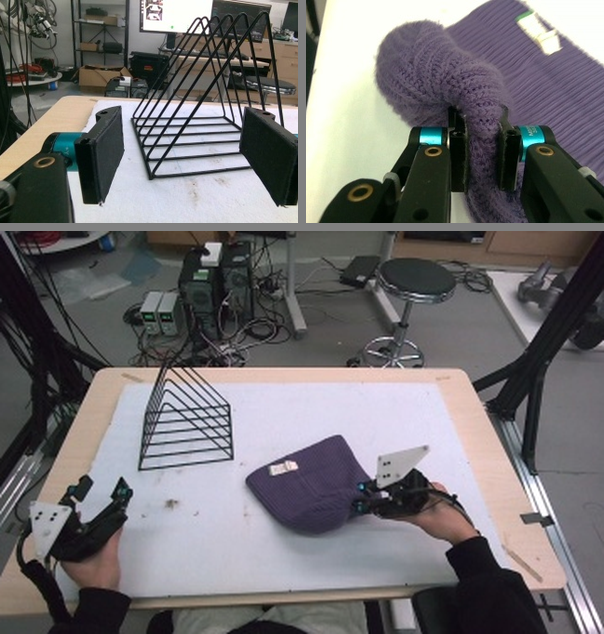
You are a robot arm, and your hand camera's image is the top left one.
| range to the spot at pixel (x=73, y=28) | 2.68 m |
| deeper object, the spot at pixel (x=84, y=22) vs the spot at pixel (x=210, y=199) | the spot at pixel (x=84, y=22) |
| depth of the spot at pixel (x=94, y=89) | 2.57 m |
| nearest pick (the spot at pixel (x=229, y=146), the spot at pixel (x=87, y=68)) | the spot at pixel (x=229, y=146) |
